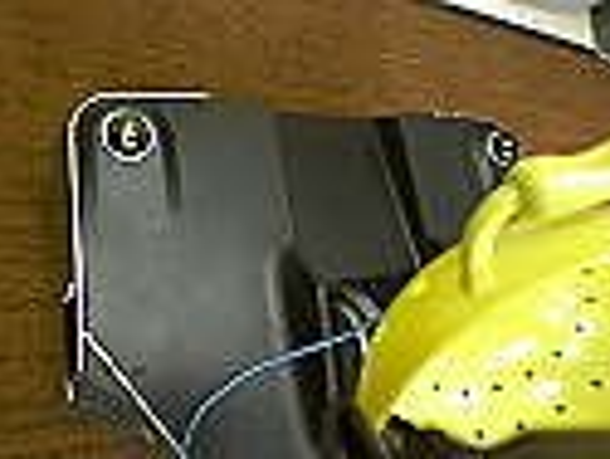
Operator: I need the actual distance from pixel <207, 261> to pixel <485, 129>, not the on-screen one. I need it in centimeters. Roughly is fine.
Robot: approximately 49 cm
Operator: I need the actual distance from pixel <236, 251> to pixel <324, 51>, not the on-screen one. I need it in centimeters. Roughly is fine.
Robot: approximately 43 cm
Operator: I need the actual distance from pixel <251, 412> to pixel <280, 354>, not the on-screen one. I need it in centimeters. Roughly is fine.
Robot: approximately 6 cm
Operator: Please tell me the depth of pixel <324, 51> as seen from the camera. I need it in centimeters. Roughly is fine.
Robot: approximately 74 cm
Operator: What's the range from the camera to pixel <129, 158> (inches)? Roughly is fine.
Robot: approximately 18 in
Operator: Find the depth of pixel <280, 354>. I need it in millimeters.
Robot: approximately 457 mm
